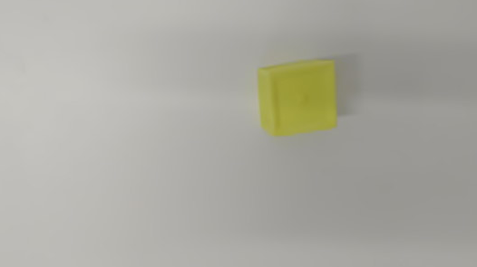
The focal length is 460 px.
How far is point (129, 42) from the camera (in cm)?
41.2
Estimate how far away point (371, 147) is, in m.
0.444
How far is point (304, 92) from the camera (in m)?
0.379
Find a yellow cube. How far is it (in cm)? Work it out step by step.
Position in the image: (296, 90)
Endpoints: (294, 63), (301, 132)
Size in pixels = sqrt((301 - 294)**2 + (132 - 63)**2) = 69 px
Physical size ~ 5.7 cm
Distance from the camera = focal length * physical size / size in pixels = 460 * 5.7 / 69 = 38.0 cm
